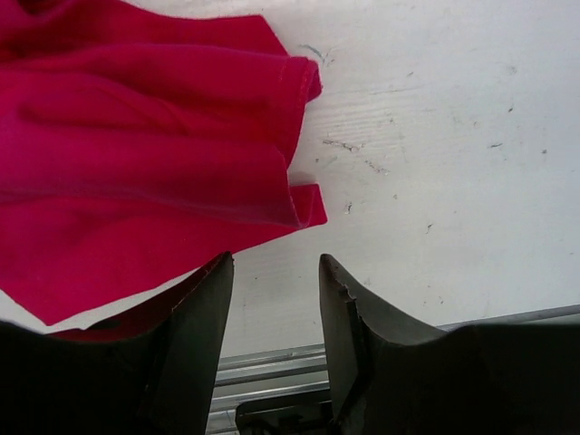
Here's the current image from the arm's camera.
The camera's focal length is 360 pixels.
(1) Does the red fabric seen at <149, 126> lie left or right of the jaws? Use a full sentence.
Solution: The red fabric seen at <149, 126> is positioned to the gripper's left.
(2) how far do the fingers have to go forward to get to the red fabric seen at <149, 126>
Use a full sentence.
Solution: Projected onto the approach axis, the distance from the fingertips to the red fabric seen at <149, 126> comes to 2.5 centimetres.
